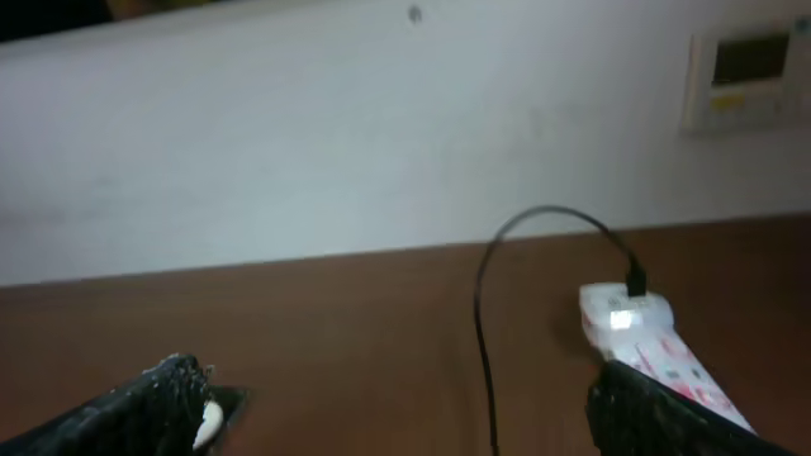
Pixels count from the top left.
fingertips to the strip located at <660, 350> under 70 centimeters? Yes
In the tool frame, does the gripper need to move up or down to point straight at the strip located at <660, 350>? Down
